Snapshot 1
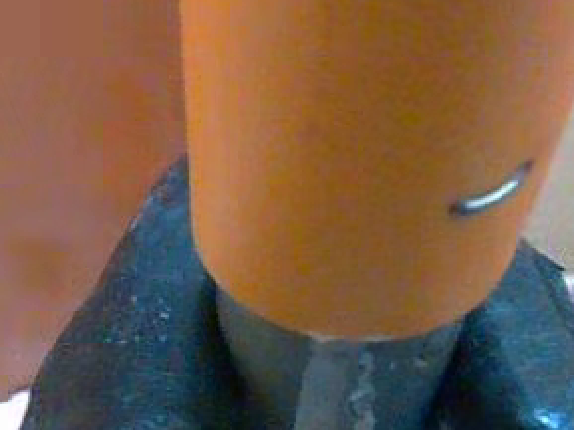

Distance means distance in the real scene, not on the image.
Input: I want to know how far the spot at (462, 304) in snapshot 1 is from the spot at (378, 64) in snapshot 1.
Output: About 2.0 cm.
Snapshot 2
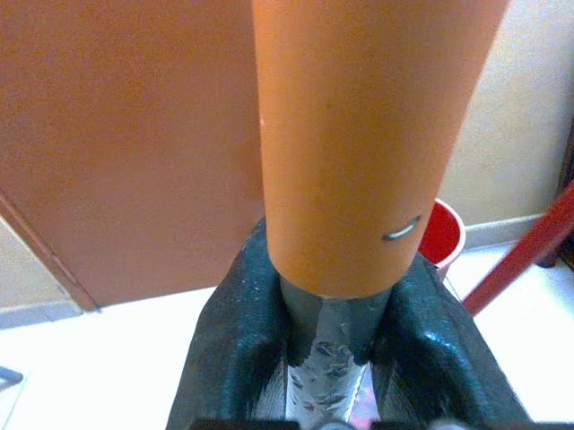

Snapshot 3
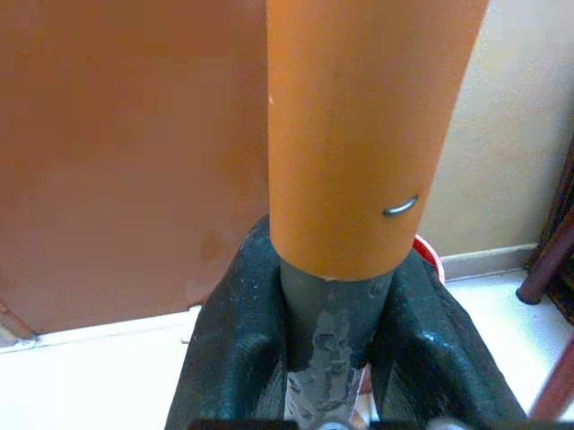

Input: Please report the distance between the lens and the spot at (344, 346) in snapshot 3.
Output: About 7.0 cm.
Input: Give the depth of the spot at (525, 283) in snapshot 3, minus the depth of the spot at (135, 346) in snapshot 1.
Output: 81.5 cm.
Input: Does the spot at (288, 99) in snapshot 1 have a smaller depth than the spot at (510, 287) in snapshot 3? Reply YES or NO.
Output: YES.
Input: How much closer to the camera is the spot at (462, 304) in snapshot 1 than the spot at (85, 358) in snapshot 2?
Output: 85.8 cm.
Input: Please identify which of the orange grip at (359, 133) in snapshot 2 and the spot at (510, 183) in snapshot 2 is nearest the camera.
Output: The orange grip at (359, 133) in snapshot 2.
